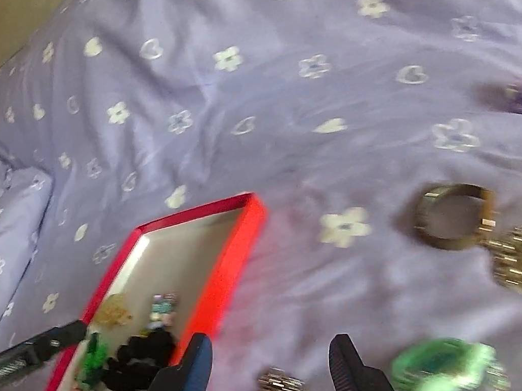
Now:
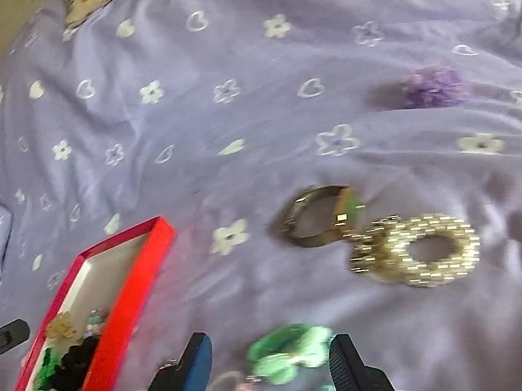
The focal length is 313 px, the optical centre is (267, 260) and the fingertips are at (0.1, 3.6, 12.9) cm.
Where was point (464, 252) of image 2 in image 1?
out of view
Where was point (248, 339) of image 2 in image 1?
[387, 351]
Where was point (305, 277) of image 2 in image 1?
[446, 283]
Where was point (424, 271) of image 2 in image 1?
out of view
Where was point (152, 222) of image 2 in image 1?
[240, 199]
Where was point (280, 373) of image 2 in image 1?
out of view
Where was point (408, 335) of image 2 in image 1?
out of view
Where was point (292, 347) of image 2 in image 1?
[454, 367]
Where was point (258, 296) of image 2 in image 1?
[393, 300]
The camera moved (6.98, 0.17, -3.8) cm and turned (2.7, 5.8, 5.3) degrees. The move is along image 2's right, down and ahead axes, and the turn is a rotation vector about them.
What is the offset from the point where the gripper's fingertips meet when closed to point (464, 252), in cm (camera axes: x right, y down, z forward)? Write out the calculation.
In image 1: out of view, so can't triangulate
Depth ≈ 16.2 cm
Right of the camera ≈ 12.0 cm
Down from the camera ≈ -0.5 cm
From the fingertips = (right, down, depth) − fingertips = (12.0, -0.5, 16.2) − (0.1, 3.6, 12.9) = (11.9, -4.1, 3.3) cm
If I closed now, would that point be between the fingertips? no
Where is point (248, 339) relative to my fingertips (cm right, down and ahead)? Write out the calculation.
In image 1: (387, 351)
Lens distortion: too large to triangulate
Depth ≈ 21.0 cm
Right of the camera = (x − centre x) × depth ÷ focal length = (248 − 267) × 21.0 ÷ 313 = -1.3 cm
Down from the camera = (y − centre y) × depth ÷ focal length = (339 − 260) × 21.0 ÷ 313 = 5.3 cm
From the fingertips = (right, down, depth) − fingertips = (-1.3, 5.3, 21.0) − (0.1, 3.6, 12.9) = (-1.4, 1.7, 8.1) cm
If I closed now, would that point be between the fingertips? no
